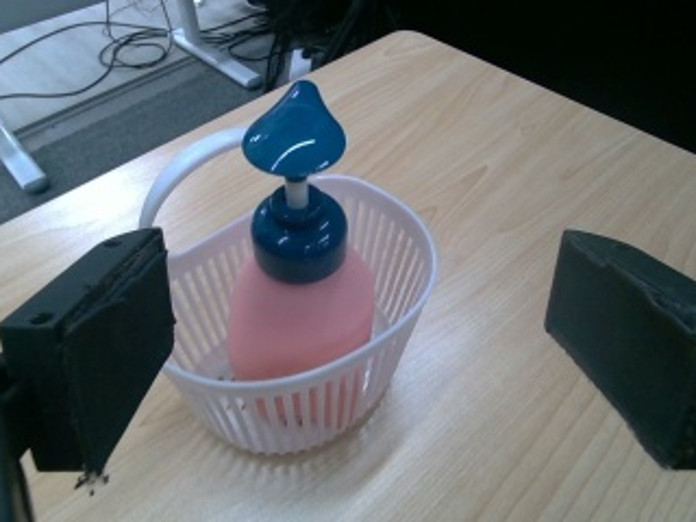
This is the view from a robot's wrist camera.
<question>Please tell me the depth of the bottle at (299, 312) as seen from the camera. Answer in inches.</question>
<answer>7.3 in</answer>
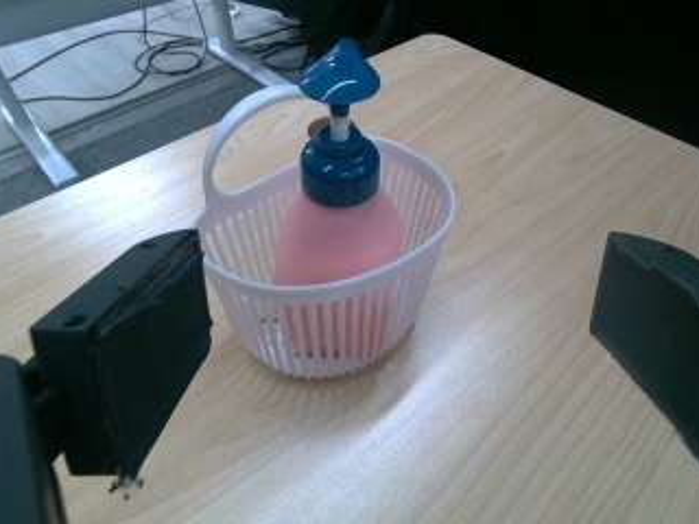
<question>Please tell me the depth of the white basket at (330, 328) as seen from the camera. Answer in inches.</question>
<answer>9.5 in</answer>
